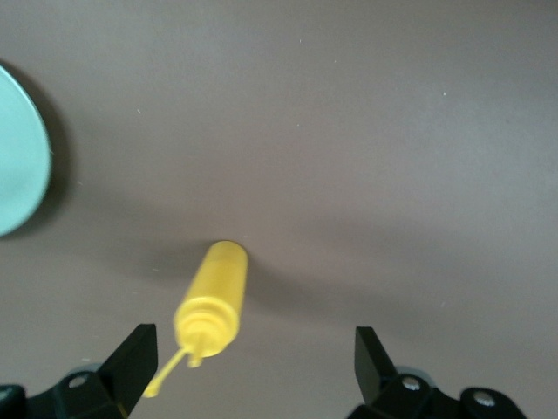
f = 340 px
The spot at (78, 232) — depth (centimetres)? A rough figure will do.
38
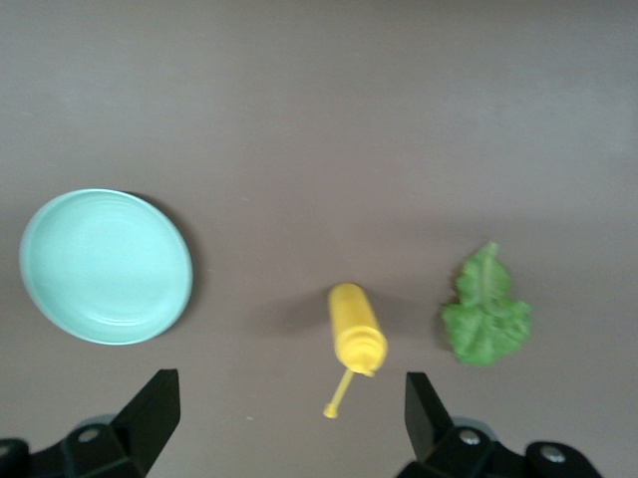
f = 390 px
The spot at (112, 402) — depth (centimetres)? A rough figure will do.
54
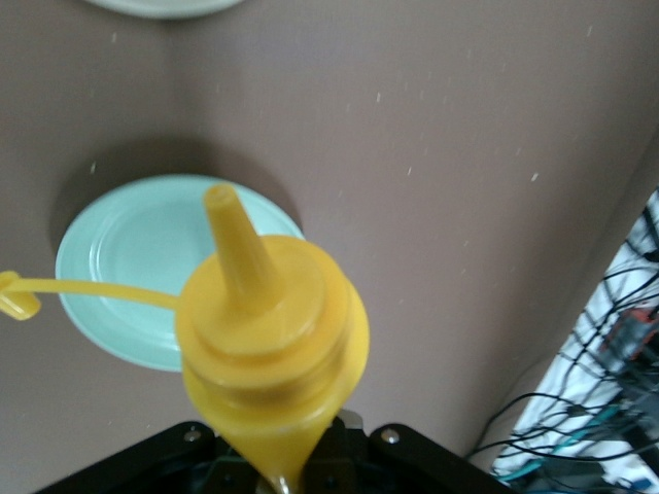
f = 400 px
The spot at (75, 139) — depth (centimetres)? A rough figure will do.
27
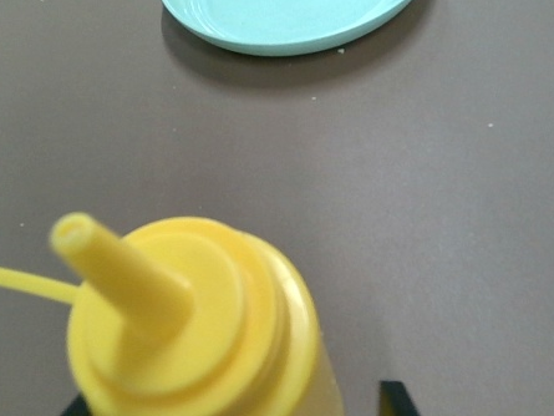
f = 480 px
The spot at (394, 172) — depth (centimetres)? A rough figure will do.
26
